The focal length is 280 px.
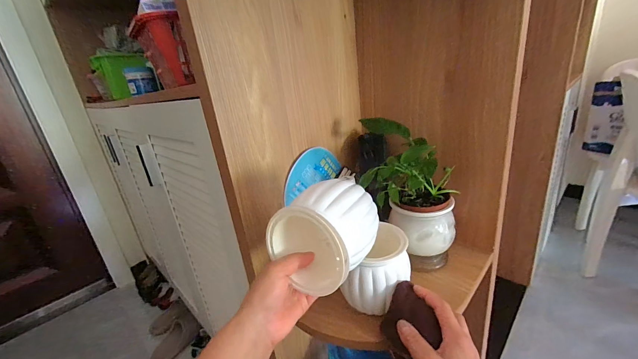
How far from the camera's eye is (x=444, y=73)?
475 mm

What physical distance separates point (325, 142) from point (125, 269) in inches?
62.23

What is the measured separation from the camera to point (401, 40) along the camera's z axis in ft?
1.676

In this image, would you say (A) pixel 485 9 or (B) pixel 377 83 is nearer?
(A) pixel 485 9

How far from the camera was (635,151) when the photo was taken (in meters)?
1.107

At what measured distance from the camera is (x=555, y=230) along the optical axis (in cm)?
166.5

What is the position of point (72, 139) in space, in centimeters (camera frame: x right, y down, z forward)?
(-114.8, -18.6, 128.5)

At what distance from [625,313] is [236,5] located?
1.766 metres

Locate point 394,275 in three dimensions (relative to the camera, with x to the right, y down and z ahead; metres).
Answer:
(0.103, 0.132, 0.378)

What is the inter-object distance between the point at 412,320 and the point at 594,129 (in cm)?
186.6

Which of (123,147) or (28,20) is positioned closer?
(123,147)

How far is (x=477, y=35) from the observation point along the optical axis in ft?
1.385

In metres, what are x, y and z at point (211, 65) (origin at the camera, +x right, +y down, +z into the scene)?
(-0.143, -0.152, 0.366)

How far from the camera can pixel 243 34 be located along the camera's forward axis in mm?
394

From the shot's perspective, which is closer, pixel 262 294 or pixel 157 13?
pixel 262 294

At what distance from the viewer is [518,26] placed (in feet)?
1.263

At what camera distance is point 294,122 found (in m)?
0.488

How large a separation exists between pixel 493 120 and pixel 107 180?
1664 millimetres

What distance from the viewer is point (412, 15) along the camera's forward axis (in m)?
0.482

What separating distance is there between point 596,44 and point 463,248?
2337mm

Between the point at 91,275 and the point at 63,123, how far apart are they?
77.9 centimetres

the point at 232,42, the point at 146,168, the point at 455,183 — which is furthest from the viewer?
the point at 146,168

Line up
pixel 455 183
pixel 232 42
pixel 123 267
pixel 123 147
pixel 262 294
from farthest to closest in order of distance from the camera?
pixel 123 267 → pixel 123 147 → pixel 455 183 → pixel 232 42 → pixel 262 294
